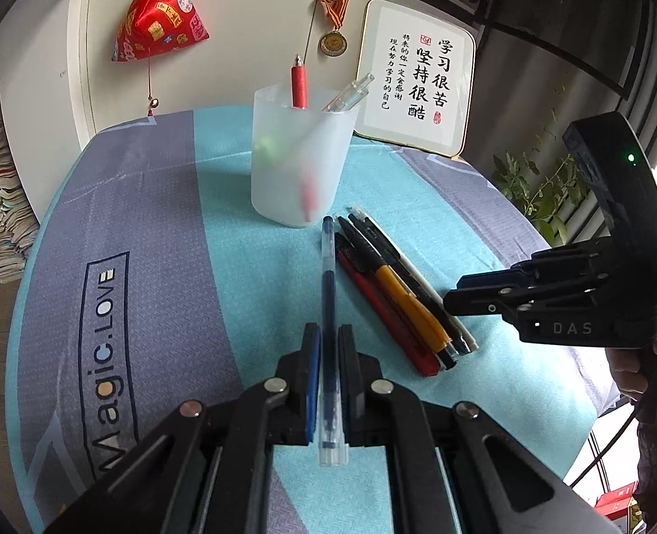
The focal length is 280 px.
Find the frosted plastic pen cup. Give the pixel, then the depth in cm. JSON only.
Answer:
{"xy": [297, 159], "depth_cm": 16.8}

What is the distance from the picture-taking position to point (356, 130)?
0.35 metres

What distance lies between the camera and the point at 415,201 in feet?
0.90

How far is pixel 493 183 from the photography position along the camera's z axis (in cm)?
55.7

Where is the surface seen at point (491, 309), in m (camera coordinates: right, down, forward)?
(0.100, 0.026, 0.146)

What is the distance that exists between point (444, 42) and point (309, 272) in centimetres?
42.3

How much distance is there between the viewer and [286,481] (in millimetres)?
100

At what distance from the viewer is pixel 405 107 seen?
34.3 cm

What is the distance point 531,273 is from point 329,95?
201 mm

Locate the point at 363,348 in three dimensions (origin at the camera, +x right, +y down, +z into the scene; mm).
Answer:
(21, 48, 157)

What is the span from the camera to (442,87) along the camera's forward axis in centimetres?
33.2

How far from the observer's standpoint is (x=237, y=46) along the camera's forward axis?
1.405 feet

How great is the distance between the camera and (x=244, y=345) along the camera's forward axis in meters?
0.14

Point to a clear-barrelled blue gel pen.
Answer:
(328, 293)

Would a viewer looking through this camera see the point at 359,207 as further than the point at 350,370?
Yes

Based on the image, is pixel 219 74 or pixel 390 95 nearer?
pixel 390 95

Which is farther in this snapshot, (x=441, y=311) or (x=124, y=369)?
(x=441, y=311)

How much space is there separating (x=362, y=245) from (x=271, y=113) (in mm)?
109

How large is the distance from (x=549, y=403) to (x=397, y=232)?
0.661 feet
